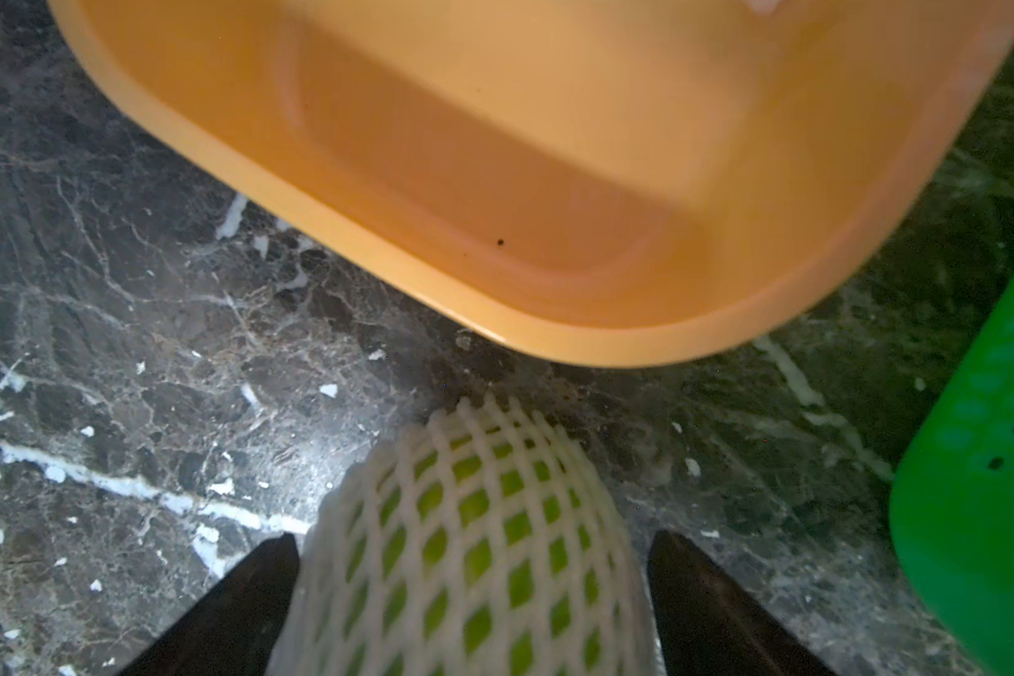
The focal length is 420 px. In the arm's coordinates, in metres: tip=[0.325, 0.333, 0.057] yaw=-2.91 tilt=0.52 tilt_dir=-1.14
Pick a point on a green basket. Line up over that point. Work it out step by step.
Green basket: at (954, 532)
Going straight down, the gripper lands at: (482, 495)
Offset right in the picture ≈ 0.108 m
Offset up in the picture ≈ 0.006 m, ignoring height (the point only appears below the landing spot because of the viewpoint)
Picture right, in the arm's axes = (cos(yaw), sin(yaw)) = (cos(-2.91), sin(-2.91)) = (-0.973, -0.230)
Picture up, in the arm's axes = (-sin(yaw), cos(yaw)) = (0.230, -0.973)
Move = offset right × picture right + offset up × picture up = 0.108 × (-0.973, -0.230) + 0.006 × (0.230, -0.973) = (-0.104, -0.031) m
Target = tip + move = (0.325, 0.333) + (-0.104, -0.031) = (0.221, 0.302) m
Length of the move = √((-0.104)² + (-0.031)²) = 0.109 m
Lined up already (within 0.02 m)? 0.109 ≥ 0.02, so no
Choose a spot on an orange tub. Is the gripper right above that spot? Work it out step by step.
Orange tub: at (617, 162)
Going straight down, the gripper lands at: (482, 495)
Offset right in the picture ≈ 0.041 m
Offset up in the picture ≈ 0.096 m
Picture right, in the arm's axes = (cos(yaw), sin(yaw)) = (cos(-2.91), sin(-2.91)) = (-0.973, -0.230)
Picture up, in the arm's axes = (-sin(yaw), cos(yaw)) = (0.230, -0.973)
Move = offset right × picture right + offset up × picture up = 0.041 × (-0.973, -0.230) + 0.096 × (0.230, -0.973) = (-0.018, -0.103) m
Target = tip + move = (0.325, 0.333) + (-0.018, -0.103) = (0.307, 0.230) m
Length of the move = √((-0.018)² + (-0.103)²) = 0.105 m
Lined up (within 0.02 m)? 0.105 ≥ 0.02, so no
